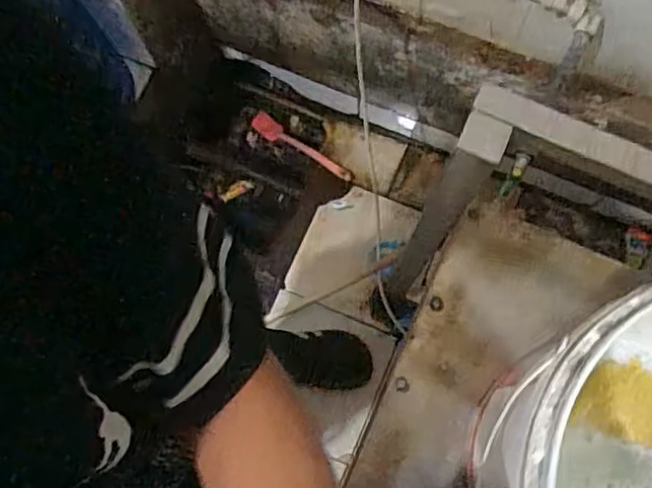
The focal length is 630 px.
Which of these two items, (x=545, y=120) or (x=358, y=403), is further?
(x=358, y=403)

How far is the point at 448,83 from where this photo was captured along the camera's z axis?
120.2cm

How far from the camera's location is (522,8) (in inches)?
38.80

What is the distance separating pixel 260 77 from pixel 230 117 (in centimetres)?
17.5

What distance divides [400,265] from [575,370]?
999 millimetres

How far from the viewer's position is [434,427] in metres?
0.675

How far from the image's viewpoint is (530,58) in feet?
3.555

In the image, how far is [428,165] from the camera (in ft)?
4.997

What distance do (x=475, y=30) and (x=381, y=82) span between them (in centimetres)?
26.2

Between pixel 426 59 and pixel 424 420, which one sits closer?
pixel 424 420

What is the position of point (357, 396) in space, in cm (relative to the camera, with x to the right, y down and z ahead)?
(7.0, 34.0, 140.9)

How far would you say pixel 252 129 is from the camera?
1676 millimetres

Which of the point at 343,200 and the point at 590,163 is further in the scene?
the point at 343,200

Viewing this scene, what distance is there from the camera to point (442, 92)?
1.248 metres

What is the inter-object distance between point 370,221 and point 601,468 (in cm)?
88.5

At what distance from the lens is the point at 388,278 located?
1.393m

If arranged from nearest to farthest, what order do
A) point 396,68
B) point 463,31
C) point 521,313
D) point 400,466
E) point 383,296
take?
1. point 400,466
2. point 521,313
3. point 463,31
4. point 396,68
5. point 383,296

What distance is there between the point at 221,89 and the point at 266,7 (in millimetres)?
463

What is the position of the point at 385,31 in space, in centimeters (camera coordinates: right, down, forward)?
(10.6, -37.7, 112.0)

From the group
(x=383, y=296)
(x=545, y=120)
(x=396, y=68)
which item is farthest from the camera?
(x=383, y=296)

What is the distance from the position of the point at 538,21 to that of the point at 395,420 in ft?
2.255

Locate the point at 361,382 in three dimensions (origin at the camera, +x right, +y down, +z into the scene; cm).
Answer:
(8.0, 30.9, 141.5)

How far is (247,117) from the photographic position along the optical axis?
1.676m
